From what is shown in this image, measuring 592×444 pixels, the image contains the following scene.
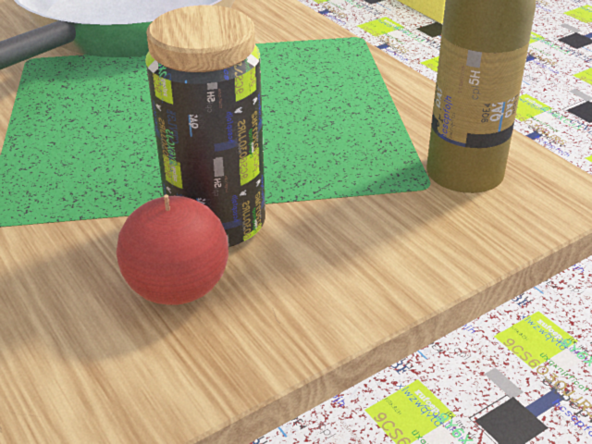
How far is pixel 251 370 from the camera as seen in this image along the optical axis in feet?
1.56

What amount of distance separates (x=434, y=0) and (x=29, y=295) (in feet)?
7.88

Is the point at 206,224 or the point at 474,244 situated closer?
the point at 206,224

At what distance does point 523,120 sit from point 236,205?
184.4cm

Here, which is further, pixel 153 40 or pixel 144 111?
pixel 144 111

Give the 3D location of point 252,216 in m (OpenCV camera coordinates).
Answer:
(-0.030, -0.003, 0.553)

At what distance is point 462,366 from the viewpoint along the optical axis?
60.67 inches

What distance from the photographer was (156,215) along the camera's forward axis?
0.49 m

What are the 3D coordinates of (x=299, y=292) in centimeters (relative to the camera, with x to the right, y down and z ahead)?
(0.2, 4.6, 52.8)

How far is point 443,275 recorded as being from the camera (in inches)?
21.28

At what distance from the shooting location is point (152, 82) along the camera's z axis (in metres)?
0.49

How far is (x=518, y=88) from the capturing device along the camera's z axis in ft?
1.88

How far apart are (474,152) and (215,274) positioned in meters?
0.22

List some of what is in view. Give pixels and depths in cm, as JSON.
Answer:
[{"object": "jar", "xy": [209, 113], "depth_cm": 48.9}]

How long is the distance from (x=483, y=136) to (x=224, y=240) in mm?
207

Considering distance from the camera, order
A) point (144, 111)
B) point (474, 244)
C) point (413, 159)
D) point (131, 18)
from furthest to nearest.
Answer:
point (131, 18) → point (144, 111) → point (413, 159) → point (474, 244)

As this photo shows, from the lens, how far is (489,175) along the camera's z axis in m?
0.60

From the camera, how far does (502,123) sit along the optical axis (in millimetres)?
580
